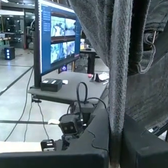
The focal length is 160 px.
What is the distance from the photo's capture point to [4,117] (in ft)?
8.45

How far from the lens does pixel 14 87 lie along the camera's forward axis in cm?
379.5

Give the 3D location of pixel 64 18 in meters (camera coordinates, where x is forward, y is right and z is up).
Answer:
(1.155, -0.132, 0.452)

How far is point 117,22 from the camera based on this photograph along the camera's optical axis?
68 millimetres

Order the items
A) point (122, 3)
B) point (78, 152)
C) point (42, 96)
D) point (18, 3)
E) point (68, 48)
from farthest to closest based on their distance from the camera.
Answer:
point (18, 3) → point (68, 48) → point (42, 96) → point (122, 3) → point (78, 152)

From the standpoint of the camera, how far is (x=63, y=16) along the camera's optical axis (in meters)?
1.12

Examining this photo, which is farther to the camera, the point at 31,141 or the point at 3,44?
the point at 3,44

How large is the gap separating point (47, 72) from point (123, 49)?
1.02m

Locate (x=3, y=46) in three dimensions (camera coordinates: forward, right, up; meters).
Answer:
(5.612, -2.659, 1.232)

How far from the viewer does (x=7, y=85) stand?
12.747 feet

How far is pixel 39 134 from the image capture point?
2.20m

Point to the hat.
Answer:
(153, 54)

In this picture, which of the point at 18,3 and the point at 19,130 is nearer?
the point at 19,130

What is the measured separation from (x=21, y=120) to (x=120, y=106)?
267.7cm

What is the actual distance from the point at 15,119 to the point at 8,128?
0.20 m

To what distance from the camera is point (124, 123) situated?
80mm

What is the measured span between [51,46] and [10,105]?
2.27 meters

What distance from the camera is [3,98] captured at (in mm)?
3231
